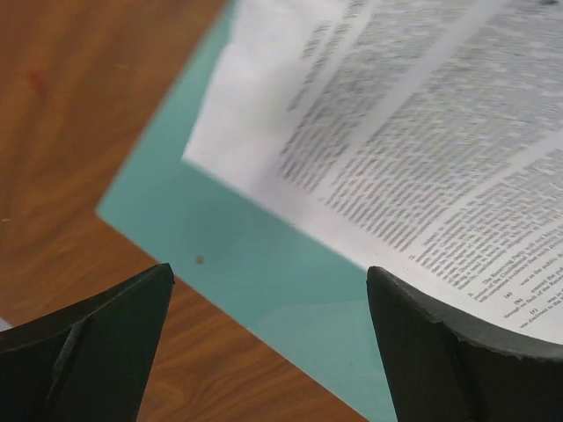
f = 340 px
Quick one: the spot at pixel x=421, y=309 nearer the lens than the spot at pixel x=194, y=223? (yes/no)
Yes
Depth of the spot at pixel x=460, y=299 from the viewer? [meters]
About 0.231 m
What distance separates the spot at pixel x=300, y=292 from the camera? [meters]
About 0.253 m
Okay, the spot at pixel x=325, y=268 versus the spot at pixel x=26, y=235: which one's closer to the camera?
The spot at pixel x=325, y=268
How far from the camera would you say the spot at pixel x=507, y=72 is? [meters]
About 0.165 m
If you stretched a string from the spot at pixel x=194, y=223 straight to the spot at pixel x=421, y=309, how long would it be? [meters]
About 0.181 m
